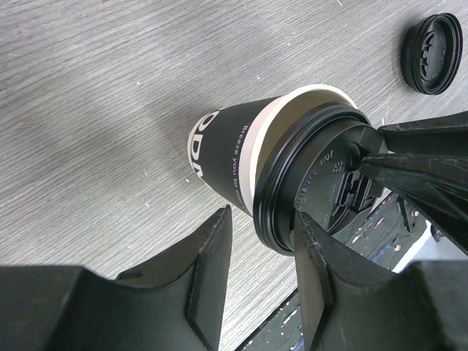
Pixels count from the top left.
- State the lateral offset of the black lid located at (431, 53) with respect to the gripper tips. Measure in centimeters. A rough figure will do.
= 20 right
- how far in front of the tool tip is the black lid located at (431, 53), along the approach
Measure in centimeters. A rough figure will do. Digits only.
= 28
